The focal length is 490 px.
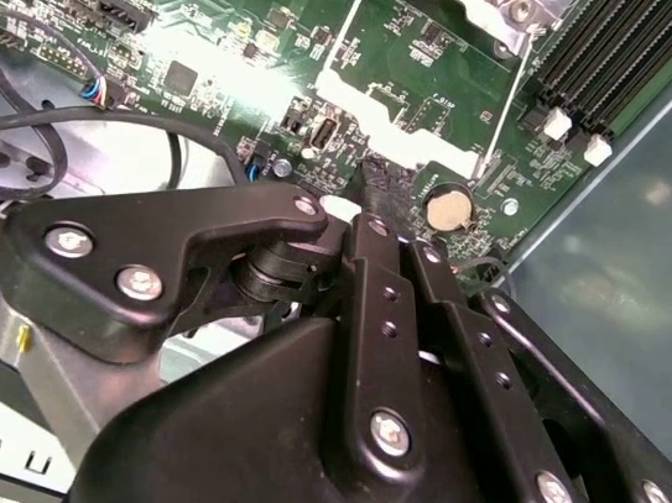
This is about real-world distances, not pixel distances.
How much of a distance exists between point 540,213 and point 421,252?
115 mm

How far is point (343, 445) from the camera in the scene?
0.061 m

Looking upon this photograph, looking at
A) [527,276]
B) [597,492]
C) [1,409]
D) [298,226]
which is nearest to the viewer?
[597,492]

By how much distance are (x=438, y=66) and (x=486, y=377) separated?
0.446 ft

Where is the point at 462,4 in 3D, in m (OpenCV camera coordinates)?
(0.045, -0.088, 0.171)

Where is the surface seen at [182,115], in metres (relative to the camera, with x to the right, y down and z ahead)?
(-0.062, -0.055, 0.197)

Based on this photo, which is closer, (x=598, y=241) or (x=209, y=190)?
(x=209, y=190)

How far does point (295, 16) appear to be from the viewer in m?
0.175

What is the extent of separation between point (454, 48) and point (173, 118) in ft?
0.373

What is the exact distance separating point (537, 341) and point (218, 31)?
0.151m

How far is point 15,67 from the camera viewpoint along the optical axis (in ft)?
0.655

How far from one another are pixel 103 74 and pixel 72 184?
2.64 inches

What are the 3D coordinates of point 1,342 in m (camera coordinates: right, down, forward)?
(-0.050, 0.014, 0.073)

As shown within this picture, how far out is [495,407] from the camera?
3.05 inches

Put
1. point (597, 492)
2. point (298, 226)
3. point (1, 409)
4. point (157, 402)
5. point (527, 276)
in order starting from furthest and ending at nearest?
point (527, 276) → point (1, 409) → point (298, 226) → point (597, 492) → point (157, 402)

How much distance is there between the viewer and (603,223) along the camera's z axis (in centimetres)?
18.8

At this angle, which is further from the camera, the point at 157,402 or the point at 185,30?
the point at 185,30

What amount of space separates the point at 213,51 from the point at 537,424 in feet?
0.545

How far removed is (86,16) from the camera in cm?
17.6

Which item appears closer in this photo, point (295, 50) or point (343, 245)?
point (343, 245)

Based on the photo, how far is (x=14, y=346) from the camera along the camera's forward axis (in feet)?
0.238

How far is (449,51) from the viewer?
18.0cm

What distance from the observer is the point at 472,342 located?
92mm
